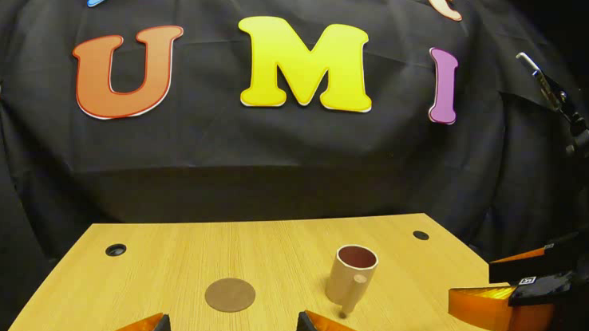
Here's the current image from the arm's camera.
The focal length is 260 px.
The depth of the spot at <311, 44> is 57.5 centimeters.
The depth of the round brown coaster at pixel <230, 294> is 33.0 centimeters.
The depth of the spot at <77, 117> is 45.6 centimeters.
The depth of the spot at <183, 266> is 38.8 centimeters.
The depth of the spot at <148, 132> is 51.4 centimeters.
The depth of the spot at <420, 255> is 48.2 centimeters.
